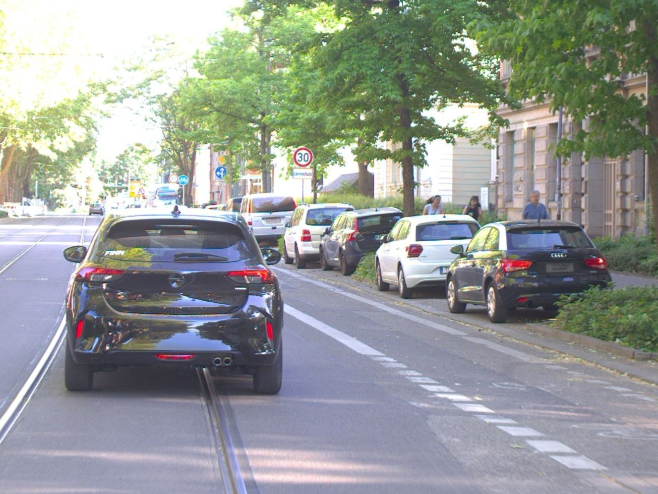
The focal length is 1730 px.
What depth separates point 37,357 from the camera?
1641 centimetres

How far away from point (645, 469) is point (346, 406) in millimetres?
3114

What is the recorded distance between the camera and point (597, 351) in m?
19.3

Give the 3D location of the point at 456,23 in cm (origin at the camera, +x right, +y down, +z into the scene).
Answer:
(242, -419, 3268)

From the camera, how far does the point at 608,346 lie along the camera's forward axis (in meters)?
19.8

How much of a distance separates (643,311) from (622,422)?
22.9 ft

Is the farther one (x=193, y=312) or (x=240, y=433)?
(x=193, y=312)

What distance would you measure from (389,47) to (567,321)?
12.6m

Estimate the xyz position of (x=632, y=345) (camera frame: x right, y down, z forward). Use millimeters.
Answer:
(3321, 1074, 18984)

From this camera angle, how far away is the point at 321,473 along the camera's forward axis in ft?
32.2

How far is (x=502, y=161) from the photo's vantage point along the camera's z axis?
6105cm

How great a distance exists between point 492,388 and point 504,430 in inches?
116

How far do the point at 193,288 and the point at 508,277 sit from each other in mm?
12202

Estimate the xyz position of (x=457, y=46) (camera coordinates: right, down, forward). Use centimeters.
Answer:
(243, -379, 3283)

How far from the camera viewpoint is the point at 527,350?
19515mm

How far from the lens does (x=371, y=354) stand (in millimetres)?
17573

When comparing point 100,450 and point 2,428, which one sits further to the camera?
point 2,428

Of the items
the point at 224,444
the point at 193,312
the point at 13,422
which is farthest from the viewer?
the point at 193,312

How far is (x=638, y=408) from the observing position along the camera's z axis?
46.0ft

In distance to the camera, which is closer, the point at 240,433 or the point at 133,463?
the point at 133,463

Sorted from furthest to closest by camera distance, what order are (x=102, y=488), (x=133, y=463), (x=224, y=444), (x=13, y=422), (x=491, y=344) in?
(x=491, y=344)
(x=13, y=422)
(x=224, y=444)
(x=133, y=463)
(x=102, y=488)

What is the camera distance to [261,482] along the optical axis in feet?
30.8

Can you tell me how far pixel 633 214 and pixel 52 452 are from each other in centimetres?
3060
